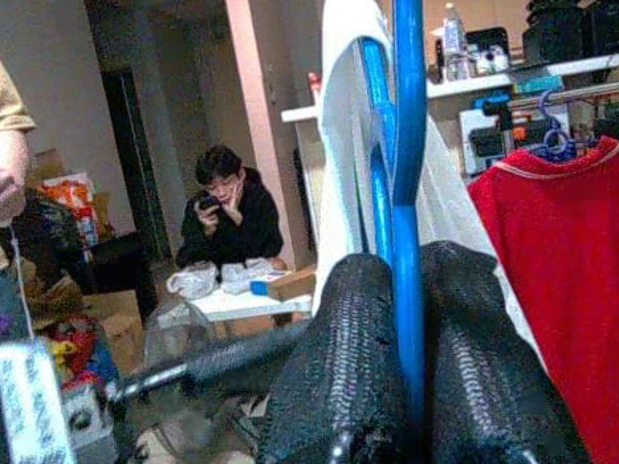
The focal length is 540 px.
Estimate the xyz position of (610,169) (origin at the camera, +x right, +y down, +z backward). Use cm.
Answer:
(49.3, -10.3, -82.9)

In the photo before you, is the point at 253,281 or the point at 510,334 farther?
the point at 253,281

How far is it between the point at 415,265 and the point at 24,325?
1089 mm

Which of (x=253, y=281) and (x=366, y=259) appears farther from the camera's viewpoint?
(x=253, y=281)

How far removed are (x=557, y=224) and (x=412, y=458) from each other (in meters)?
0.882

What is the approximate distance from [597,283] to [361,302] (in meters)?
0.909

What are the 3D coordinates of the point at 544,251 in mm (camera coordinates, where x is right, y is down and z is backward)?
(391, 32, -856)

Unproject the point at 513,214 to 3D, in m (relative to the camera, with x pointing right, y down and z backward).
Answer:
(0.340, -0.030, -0.859)

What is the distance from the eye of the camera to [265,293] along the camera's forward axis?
1.677 metres

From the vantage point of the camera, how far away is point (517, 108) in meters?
0.846

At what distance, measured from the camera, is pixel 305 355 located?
0.067m

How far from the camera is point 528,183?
85.0 cm

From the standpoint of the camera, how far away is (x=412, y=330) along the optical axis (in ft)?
0.227

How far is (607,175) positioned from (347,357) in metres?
0.915

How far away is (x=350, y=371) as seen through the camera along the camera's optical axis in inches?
2.44

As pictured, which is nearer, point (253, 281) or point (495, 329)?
point (495, 329)

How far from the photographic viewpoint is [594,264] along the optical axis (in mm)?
846

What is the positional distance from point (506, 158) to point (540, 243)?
15.2 cm

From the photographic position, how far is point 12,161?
0.944m

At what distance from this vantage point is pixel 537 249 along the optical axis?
858 mm
